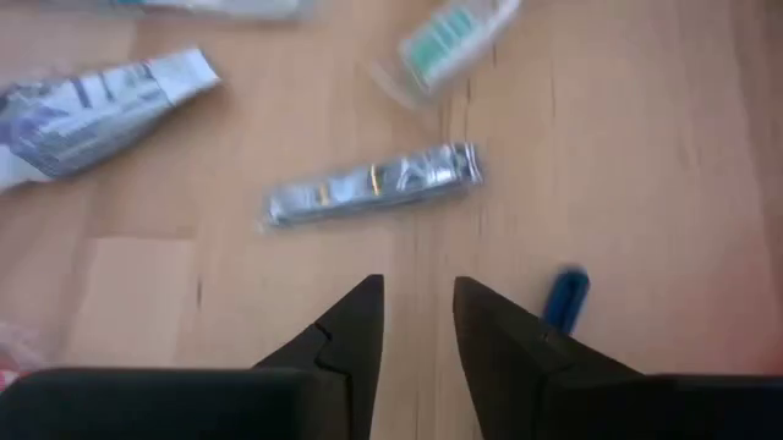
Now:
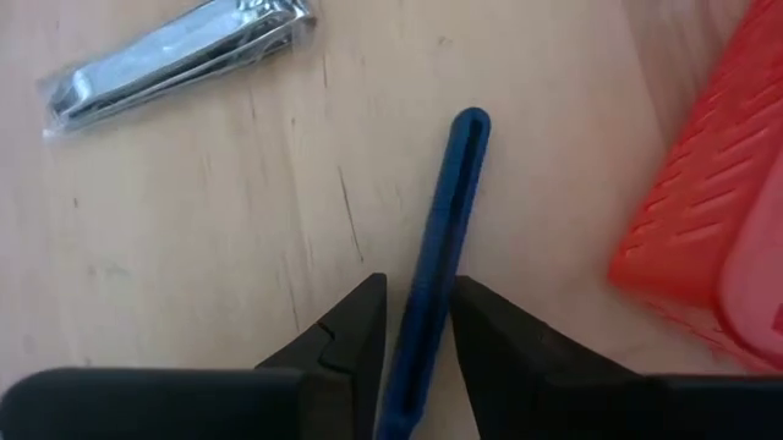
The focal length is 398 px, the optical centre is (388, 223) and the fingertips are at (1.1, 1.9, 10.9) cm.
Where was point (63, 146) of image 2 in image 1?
[269, 239]
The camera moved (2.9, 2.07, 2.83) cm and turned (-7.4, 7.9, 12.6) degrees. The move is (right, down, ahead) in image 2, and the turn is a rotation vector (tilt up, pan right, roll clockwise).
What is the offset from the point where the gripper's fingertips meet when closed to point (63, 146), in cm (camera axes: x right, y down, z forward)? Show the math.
Same point in image 1: (269, 239)
Lens distortion: small
With the camera's turn undone = (269, 239) rotated by (7.4, -7.9, -12.6) degrees = (208, 221)
Disparity in x = 208 - 63 = 145 px
Pixels from centre = 208 - 388 = -180 px
Depth = (focal length · move right - pixels from centre · move ahead) / disparity = (398 · 2.9 - (-180) · 2.83) / 145 = (1154.2 - (-509.4)) / 145 = 1663.6 / 145 = 11.5 cm
Right of the camera = (x - centre x) · depth / focal length = (63 - 388) · 11.5 / 398 = -9.4 cm
Down from the camera = (y - centre y) · depth / focal length = (146 - 223) · 11.5 / 398 = -2.2 cm
From the fingertips = (right, down, depth) - fingertips = (-9.4, -2.2, 11.5) - (1.1, 1.9, 10.9) = (-10.5, -4.1, 0.6) cm
Between the fingers? no
